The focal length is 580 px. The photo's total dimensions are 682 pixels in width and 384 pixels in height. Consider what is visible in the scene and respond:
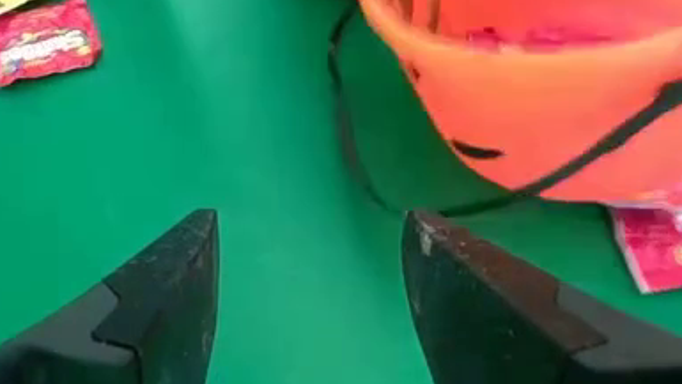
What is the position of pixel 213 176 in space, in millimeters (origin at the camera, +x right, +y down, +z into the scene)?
(-75, -9, 332)

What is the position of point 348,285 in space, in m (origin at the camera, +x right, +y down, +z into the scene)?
(0.002, 0.048, 0.307)

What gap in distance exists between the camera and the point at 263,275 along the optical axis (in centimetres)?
30.5

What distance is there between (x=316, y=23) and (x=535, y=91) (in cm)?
21.6

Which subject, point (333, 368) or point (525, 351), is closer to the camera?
point (525, 351)

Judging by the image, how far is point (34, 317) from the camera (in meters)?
0.282

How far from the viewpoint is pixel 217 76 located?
0.368m

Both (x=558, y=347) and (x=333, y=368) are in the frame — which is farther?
(x=333, y=368)

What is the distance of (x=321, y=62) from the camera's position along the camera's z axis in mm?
380

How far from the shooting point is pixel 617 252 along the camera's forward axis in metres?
0.329

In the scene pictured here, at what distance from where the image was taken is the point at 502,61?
0.696 feet

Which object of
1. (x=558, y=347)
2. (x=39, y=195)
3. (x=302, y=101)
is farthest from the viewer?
(x=302, y=101)

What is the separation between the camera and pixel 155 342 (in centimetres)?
6.3

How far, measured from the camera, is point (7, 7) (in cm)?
36.5

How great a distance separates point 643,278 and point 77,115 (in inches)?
13.06

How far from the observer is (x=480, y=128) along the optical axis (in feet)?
0.829

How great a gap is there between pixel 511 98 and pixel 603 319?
6.48 inches

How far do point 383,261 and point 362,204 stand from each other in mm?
35

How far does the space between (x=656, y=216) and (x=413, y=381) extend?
158 millimetres

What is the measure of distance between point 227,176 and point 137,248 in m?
0.066

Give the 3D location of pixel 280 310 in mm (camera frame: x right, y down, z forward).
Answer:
(-32, 60, 297)

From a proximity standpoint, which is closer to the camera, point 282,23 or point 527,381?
point 527,381

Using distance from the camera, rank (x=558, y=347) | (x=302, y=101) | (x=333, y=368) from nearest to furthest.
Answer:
1. (x=558, y=347)
2. (x=333, y=368)
3. (x=302, y=101)
